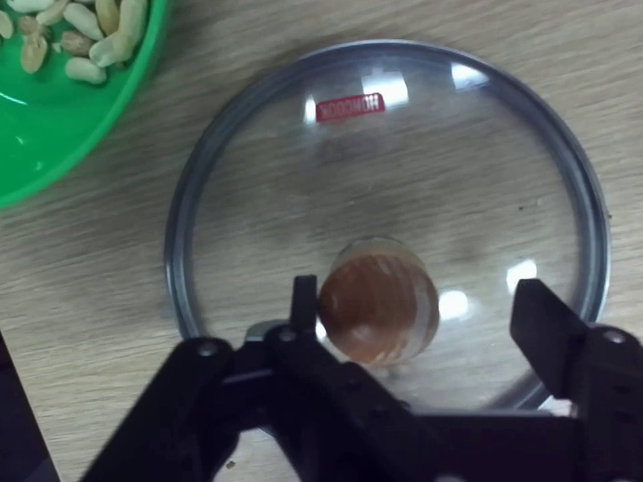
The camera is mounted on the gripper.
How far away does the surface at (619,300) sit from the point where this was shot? 19.6 cm
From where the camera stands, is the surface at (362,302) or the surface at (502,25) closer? the surface at (362,302)
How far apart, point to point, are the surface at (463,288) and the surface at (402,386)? 5.1 cm
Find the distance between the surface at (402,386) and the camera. 21.3 cm
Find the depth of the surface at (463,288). 20.2 cm
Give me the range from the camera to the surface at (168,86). 20.1 cm
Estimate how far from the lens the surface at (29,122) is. 18.5 cm
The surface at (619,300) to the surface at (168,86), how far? 20.2 cm
